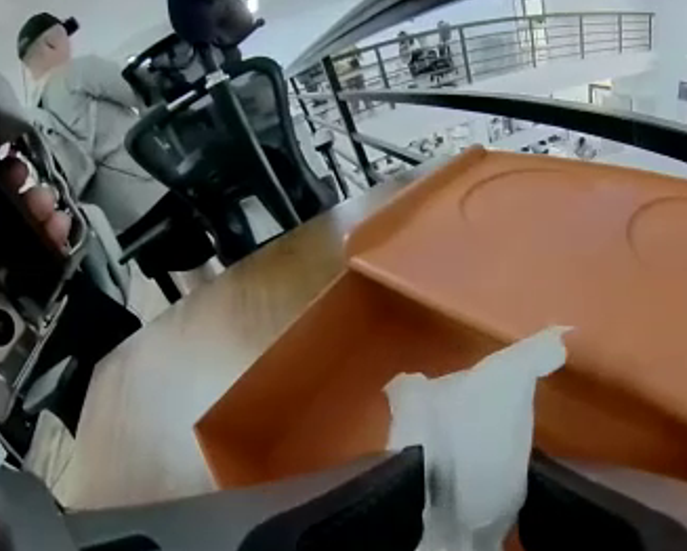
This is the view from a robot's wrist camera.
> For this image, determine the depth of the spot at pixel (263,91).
89 cm.
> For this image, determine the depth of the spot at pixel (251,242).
107 cm.
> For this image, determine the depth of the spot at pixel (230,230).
105 cm.
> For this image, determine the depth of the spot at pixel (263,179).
77 cm.
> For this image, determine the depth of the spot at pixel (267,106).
91 cm.
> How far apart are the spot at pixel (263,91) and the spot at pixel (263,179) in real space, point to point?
32 cm.
